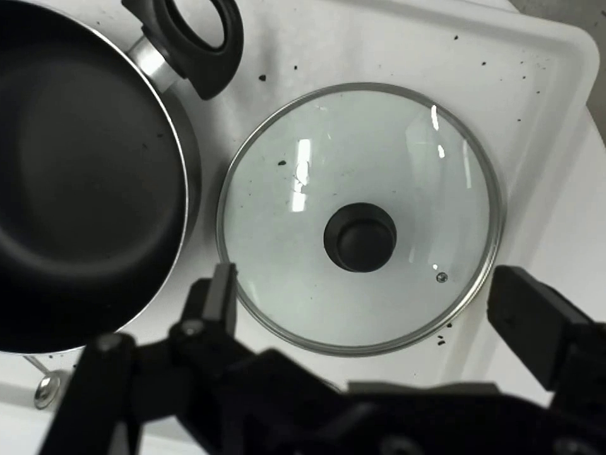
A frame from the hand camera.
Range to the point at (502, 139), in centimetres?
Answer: Around 40 centimetres.
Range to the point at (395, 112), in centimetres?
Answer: Around 40 centimetres.
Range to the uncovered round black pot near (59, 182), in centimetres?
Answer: Around 41 centimetres.
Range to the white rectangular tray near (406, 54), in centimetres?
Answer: Around 38 centimetres.
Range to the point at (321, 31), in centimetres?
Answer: Around 38 centimetres.
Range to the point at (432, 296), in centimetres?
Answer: Around 44 centimetres.
